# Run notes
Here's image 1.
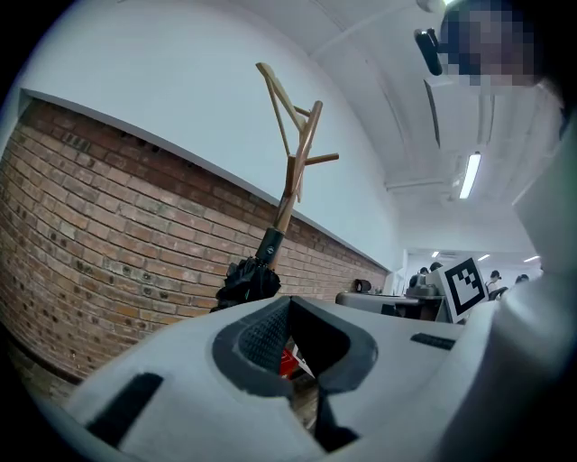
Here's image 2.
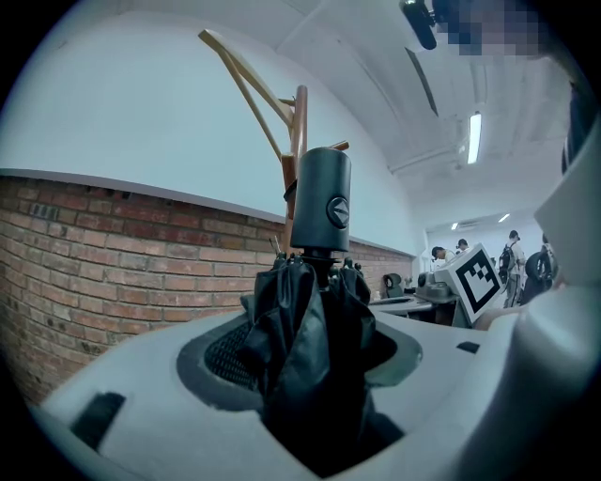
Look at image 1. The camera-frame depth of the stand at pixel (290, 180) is 267 mm.
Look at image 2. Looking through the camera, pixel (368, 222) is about 1086 mm away.
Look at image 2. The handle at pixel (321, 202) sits 94 mm from the camera.
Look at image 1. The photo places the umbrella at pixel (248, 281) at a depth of 197 mm.
